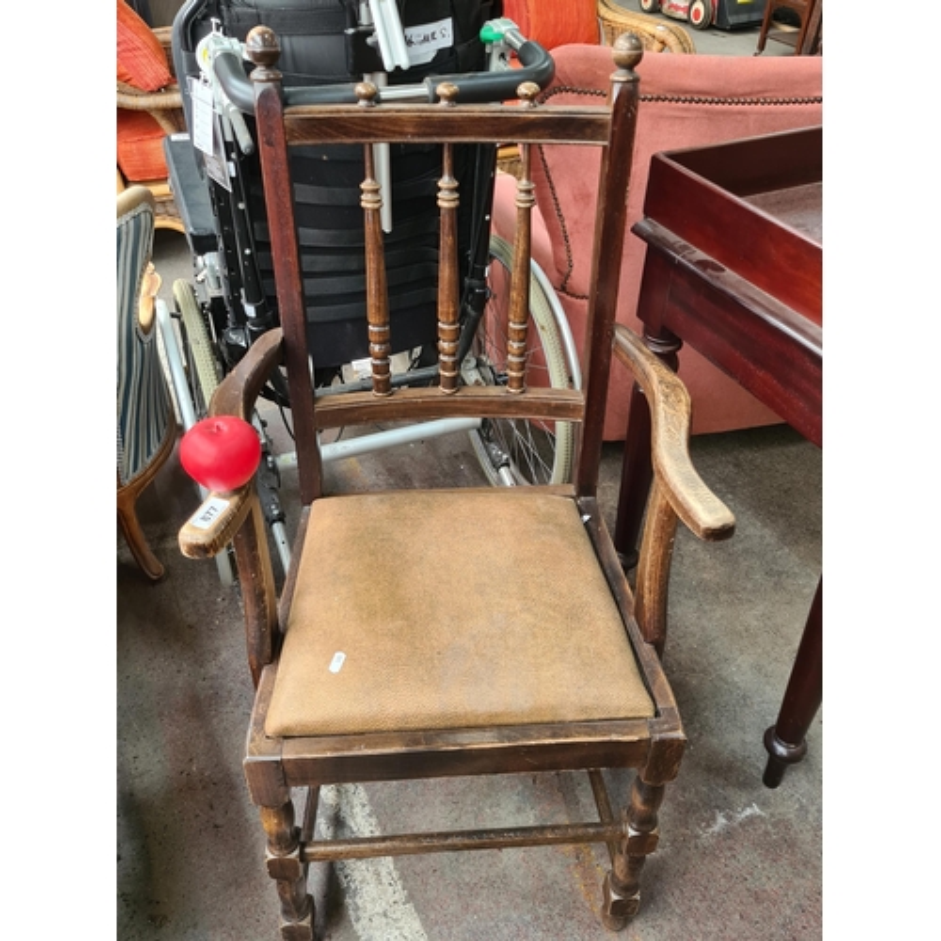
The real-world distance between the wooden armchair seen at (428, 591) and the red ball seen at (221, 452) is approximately 0.31 meters.
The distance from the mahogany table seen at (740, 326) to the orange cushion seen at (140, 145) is 1.84 meters.
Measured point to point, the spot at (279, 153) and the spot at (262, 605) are 0.48 meters apart.
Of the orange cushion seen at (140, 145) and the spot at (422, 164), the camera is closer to the spot at (422, 164).
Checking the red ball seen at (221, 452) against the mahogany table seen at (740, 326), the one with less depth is the red ball.
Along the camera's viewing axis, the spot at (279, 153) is 1.35 meters out.
